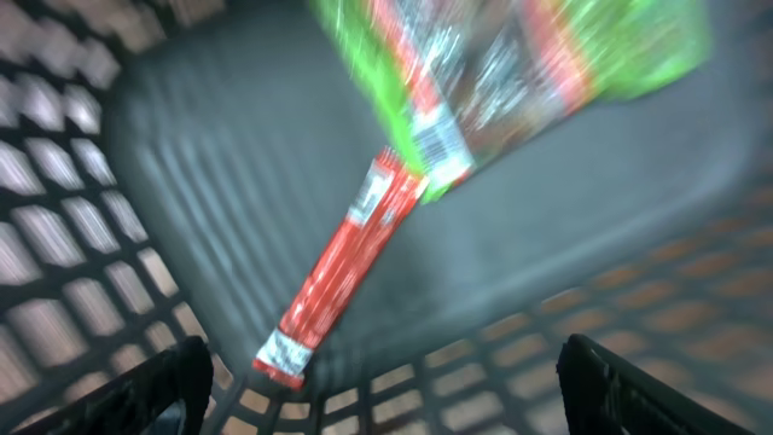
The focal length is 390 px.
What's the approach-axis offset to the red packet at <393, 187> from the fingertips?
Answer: approximately 5.7in
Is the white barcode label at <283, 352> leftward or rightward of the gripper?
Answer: left
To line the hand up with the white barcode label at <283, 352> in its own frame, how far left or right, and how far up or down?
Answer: left by 2.5in, down by 4.1in
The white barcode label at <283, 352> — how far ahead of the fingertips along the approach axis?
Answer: approximately 4.2in
